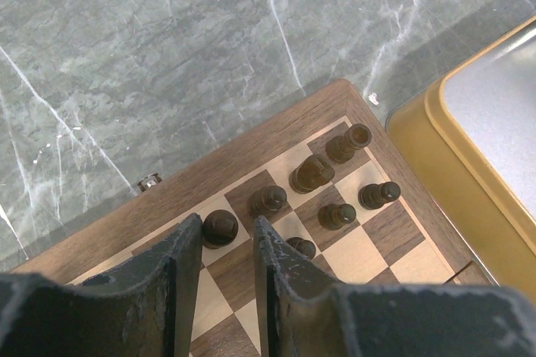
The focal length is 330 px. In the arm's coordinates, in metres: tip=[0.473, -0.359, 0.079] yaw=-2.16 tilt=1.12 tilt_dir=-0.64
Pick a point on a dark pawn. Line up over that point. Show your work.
Dark pawn: pixel (377, 195)
Going straight down, the gripper lands at: (226, 224)
Offset right in the image: about 0.085 m
Offset up in the image: about 0.020 m
Image right, in the arm's axes = (cos(yaw), sin(yaw)) = (cos(-2.16), sin(-2.16)) = (-0.556, -0.831)
Image up, in the arm's axes = (-sin(yaw), cos(yaw)) = (0.831, -0.556)
Move = offset right * image right + offset up * image up = 0.085 * (-0.556, -0.831) + 0.020 * (0.831, -0.556) = (-0.031, -0.082) m
Goal = tip + move = (0.473, -0.359) + (-0.031, -0.082) = (0.442, -0.441) m
Distance to move = sqrt((-0.031)^2 + (-0.082)^2) = 0.088 m
Lined up already (within 0.02 m)? 0.088 >= 0.02, so no
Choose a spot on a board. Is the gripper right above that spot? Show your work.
Board: pixel (401, 245)
Going straight down, the gripper lands at: (226, 224)
Offset right in the image: about 0.109 m
Offset up in the image: about -0.007 m
Image right, in the arm's axes = (cos(yaw), sin(yaw)) = (cos(-2.16), sin(-2.16)) = (-0.556, -0.831)
Image up, in the arm's axes = (-sin(yaw), cos(yaw)) = (0.831, -0.556)
Move = offset right * image right + offset up * image up = 0.109 * (-0.556, -0.831) + (-0.007) * (0.831, -0.556) = (-0.066, -0.087) m
Goal = tip + move = (0.473, -0.359) + (-0.066, -0.087) = (0.407, -0.446) m
Distance to move = sqrt((-0.066)^2 + (-0.087)^2) = 0.109 m
Lined up (within 0.02 m)? 0.109 >= 0.02, so no
